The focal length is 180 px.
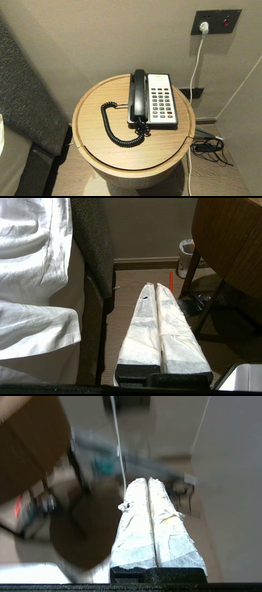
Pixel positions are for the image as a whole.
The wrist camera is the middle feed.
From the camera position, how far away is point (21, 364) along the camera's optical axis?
0.23 meters

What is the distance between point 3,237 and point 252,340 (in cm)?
91.1

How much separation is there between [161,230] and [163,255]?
0.16 m

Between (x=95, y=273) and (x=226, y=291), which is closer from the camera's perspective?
(x=95, y=273)

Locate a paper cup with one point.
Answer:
(185, 258)

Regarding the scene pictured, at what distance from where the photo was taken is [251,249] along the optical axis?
0.28m

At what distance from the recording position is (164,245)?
866mm

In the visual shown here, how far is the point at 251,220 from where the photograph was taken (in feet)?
0.85

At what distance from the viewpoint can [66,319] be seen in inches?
9.77

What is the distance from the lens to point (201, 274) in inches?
37.83

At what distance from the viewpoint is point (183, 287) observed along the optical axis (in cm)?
83.8

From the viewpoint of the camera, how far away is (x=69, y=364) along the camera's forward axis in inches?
13.65

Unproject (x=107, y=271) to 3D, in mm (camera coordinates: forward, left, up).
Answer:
(693, 90, 93)

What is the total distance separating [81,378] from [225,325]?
0.67m

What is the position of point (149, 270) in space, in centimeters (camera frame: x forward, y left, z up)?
(102.0, -10.6, 14.5)

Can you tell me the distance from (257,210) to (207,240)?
12.0cm

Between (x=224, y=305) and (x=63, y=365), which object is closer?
(x=63, y=365)

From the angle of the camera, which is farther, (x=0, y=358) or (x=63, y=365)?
(x=63, y=365)
